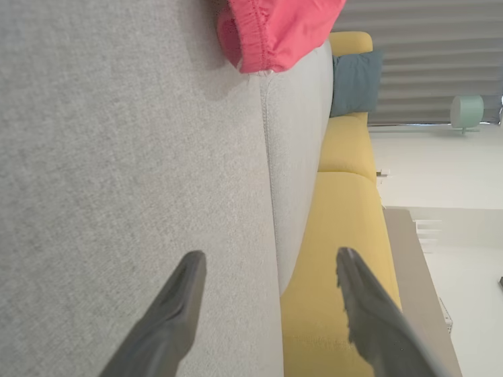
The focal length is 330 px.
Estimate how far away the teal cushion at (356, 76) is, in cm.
248.4
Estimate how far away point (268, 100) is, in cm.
60.9
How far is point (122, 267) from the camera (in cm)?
15.5
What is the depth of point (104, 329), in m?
0.147
